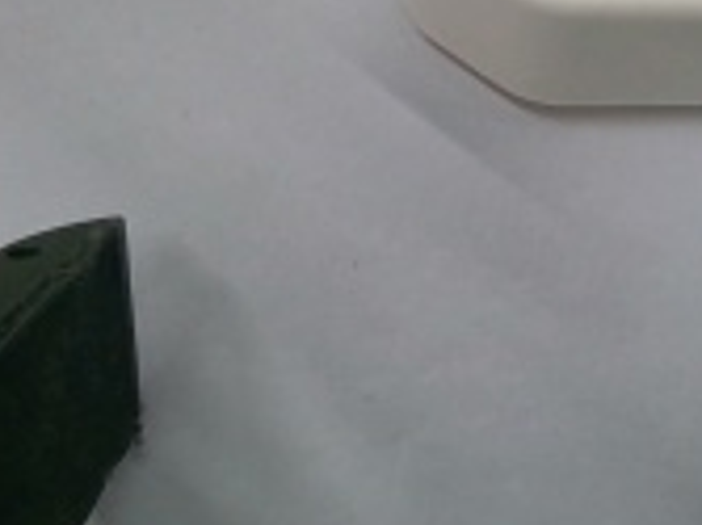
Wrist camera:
Distance from camera to the spot at column 60, row 52 minus distance to the spot at column 439, row 522: what is it? No need to be exact. Use a full sentence.
From the camera, the spot at column 60, row 52 is more distant than the spot at column 439, row 522 by 1 inch.
distance from camera to the spot at column 540, row 489? No need to be exact. Use a full sentence.
The spot at column 540, row 489 lies at roughly 4 inches from the camera.
Is it more than 8 inches from the camera to the spot at column 569, row 317?
No.
